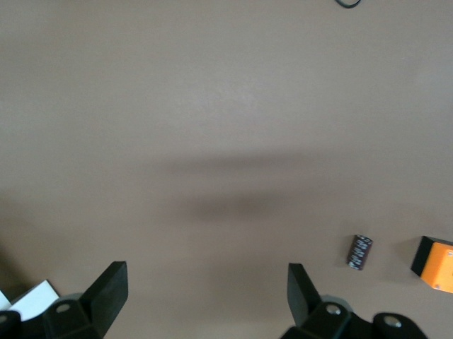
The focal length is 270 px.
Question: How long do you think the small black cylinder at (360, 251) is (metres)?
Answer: 0.066 m

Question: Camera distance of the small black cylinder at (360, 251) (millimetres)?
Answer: 519 mm

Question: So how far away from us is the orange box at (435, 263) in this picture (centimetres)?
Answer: 49.5 cm

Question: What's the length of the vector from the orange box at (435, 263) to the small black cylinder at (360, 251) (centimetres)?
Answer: 12.9 cm

